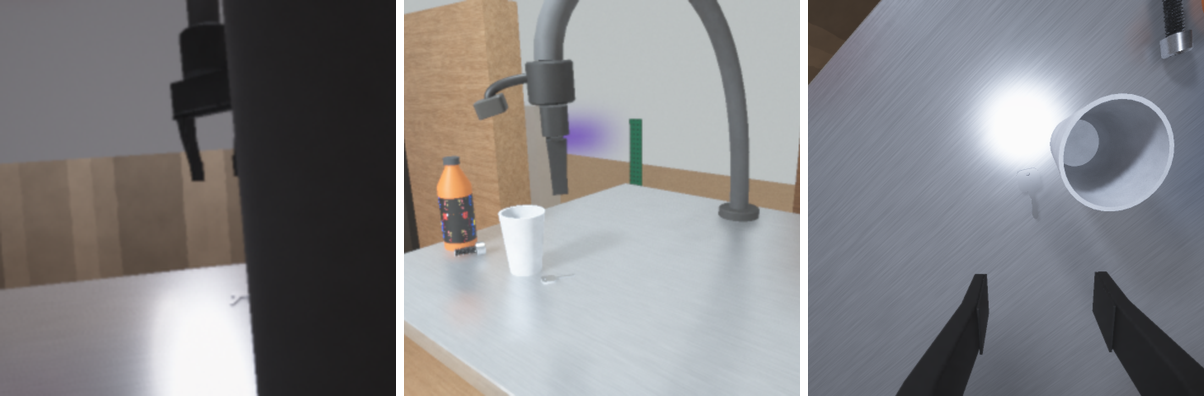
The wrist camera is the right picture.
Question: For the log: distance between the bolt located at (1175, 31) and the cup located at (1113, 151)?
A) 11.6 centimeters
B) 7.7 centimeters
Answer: A

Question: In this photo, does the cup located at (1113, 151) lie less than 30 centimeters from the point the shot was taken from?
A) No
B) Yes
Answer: B

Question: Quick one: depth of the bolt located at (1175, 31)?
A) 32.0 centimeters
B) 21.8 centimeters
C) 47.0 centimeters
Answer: B

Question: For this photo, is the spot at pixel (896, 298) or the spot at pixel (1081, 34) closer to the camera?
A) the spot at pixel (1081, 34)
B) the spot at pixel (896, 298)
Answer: A

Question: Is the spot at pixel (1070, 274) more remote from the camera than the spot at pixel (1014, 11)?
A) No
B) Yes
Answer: B

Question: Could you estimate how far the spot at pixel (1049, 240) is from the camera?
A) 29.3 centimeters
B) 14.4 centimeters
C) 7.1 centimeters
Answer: A

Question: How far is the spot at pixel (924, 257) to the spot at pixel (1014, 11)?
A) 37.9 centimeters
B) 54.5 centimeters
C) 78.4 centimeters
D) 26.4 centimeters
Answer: D

